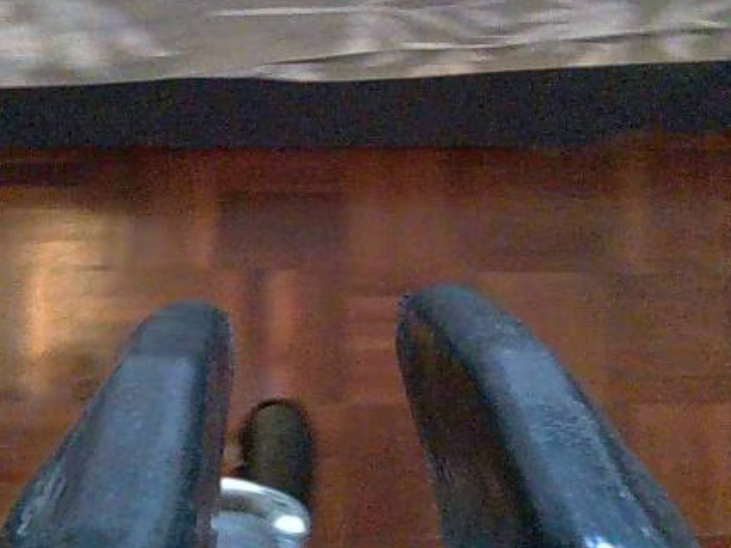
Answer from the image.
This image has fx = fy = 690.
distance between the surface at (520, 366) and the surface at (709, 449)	75 cm
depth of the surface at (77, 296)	66 cm
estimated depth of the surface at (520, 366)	7 cm
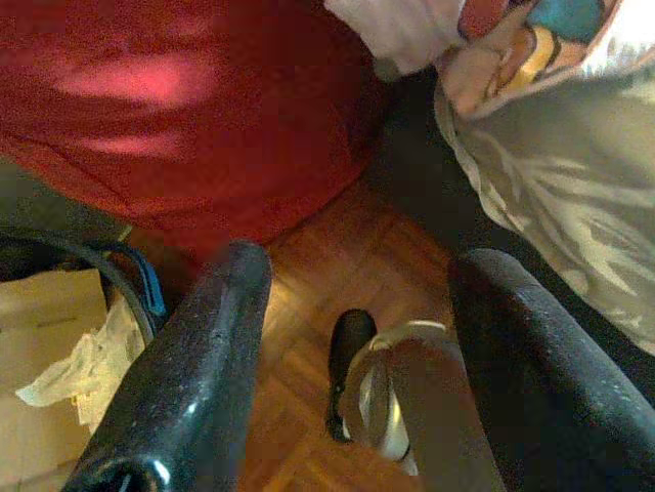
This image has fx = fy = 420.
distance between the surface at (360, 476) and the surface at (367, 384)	39 cm
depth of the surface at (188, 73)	27 cm
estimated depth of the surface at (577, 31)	23 cm
